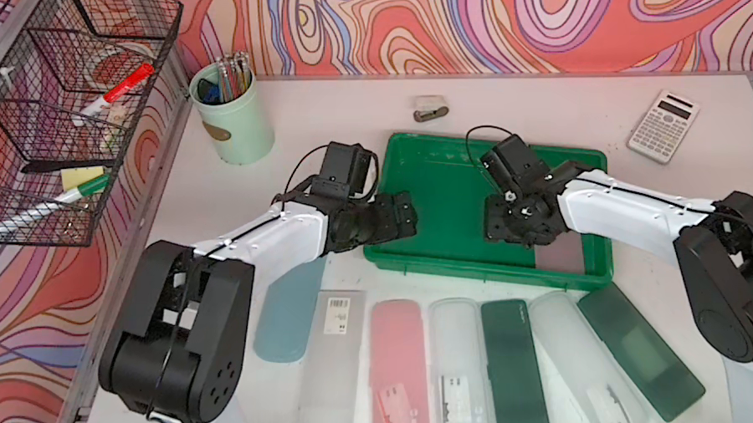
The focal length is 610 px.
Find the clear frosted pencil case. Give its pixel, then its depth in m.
(327, 410), 0.835 m
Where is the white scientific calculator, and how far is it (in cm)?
(666, 121), 114.1 cm
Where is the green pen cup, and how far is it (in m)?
(227, 100), 1.004 m
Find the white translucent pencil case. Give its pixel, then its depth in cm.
(462, 421), 81.1 cm
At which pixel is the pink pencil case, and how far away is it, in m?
(400, 328), 0.906 m
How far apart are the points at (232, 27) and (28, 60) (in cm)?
43.3
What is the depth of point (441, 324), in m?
0.905
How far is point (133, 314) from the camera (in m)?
0.489
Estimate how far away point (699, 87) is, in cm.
123.8
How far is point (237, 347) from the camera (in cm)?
50.4
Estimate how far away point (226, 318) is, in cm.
48.0
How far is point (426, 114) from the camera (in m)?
1.167
